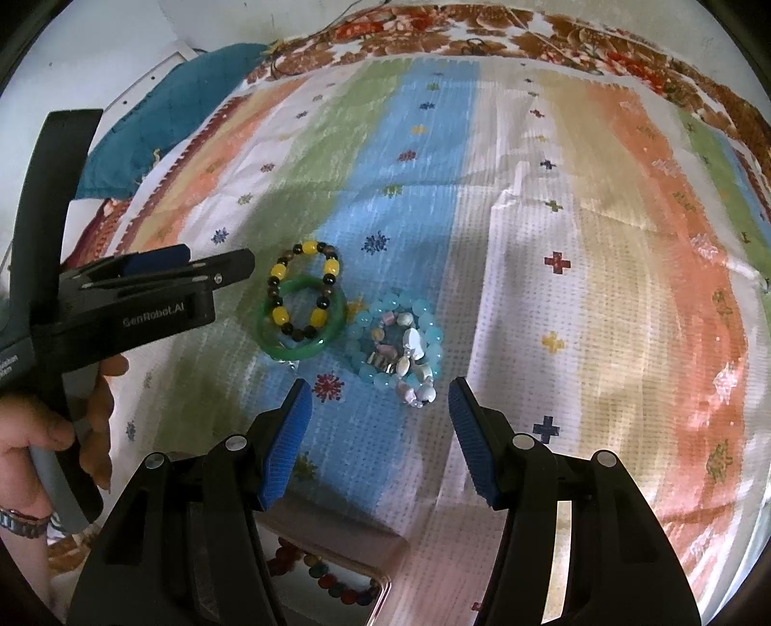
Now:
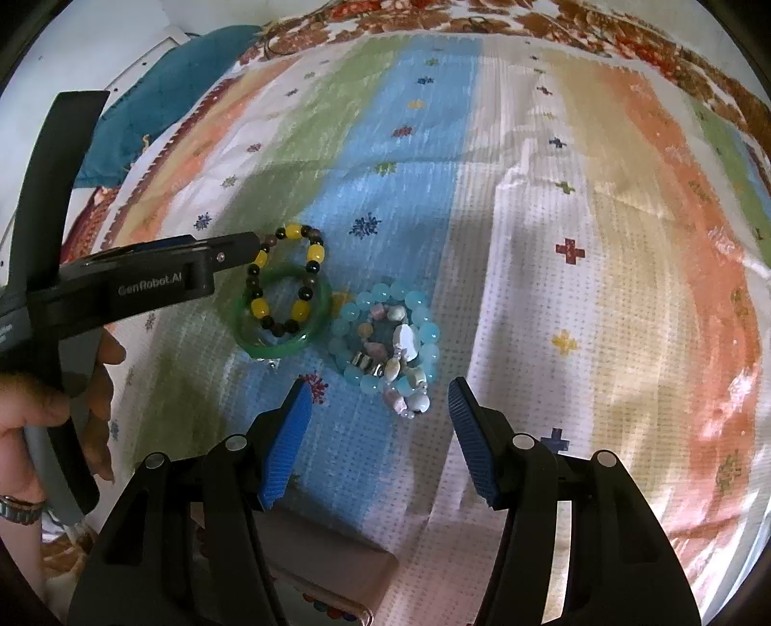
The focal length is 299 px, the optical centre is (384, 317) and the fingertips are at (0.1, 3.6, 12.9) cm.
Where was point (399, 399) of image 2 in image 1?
[409, 391]
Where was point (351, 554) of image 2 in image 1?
[365, 540]
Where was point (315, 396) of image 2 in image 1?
[330, 393]
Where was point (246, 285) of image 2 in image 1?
[267, 295]
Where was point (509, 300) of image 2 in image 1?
[503, 306]
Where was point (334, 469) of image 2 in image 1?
[350, 459]
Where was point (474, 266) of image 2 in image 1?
[473, 277]
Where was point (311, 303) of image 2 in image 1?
[328, 311]
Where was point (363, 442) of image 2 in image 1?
[376, 433]
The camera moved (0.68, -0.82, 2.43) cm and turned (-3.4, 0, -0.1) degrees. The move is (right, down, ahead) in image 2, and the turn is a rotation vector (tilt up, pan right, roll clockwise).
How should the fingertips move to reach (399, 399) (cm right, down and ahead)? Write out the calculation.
Same point in image 1: (409, 391)
Lens distortion: small
With the camera's turn undone = (409, 391) rotated by (3.4, 0, 0.1) degrees = (409, 372)
Disparity in y = 372 - 399 = -27 px
Pixels from centre = 372 - 317 = 55 px
Depth = (focal length * move down - pixels from centre * move ahead) / disparity = (299 * (-0.82) - 55 * 2.43) / (-27) = (-245.18 - 133.65) / (-27) = -378.83 / (-27) = 14.0 cm
Right of the camera ≈ 0.7 cm
Down from the camera ≈ 4.0 cm
Offset = (right, down, depth) - fingertips = (0.7, 4.0, 14.0) - (0.1, 3.6, 12.9) = (0.6, 0.4, 1.1) cm
Between the fingers? maybe
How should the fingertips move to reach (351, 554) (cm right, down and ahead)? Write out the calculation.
Same point in image 1: (365, 540)
Lens distortion: too large to triangulate
Depth by eye ≈ 12.5 cm
Right of the camera ≈ -1.9 cm
Down from the camera ≈ 13.1 cm
Offset = (right, down, depth) - fingertips = (-1.9, 13.1, 12.5) - (0.1, 3.6, 12.9) = (-2.0, 9.5, -0.4) cm
Between the fingers? no
